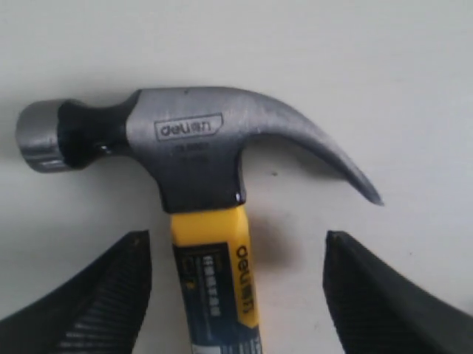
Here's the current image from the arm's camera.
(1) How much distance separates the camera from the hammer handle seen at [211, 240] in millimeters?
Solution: That's 103 millimeters.
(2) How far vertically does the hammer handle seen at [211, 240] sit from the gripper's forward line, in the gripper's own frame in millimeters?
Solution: Approximately 14 millimeters up.
